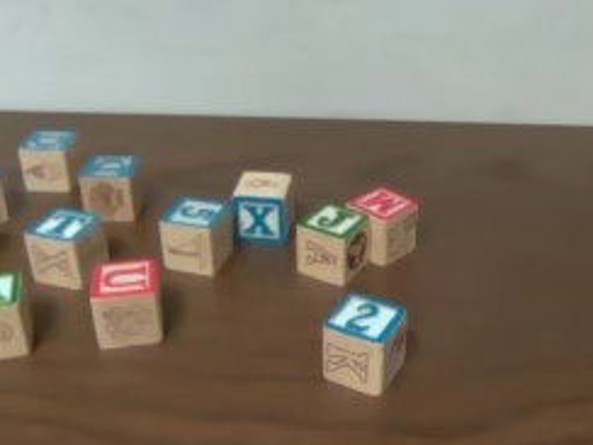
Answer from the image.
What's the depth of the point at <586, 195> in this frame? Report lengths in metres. Roughly 0.510 m.
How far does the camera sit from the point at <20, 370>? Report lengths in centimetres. Depth: 37.3 cm.
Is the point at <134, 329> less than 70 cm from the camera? Yes
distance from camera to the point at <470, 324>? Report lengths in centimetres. It's about 39.3 cm away.
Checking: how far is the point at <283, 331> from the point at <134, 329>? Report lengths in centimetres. About 7.1 cm apart.
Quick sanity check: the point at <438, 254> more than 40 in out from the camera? No
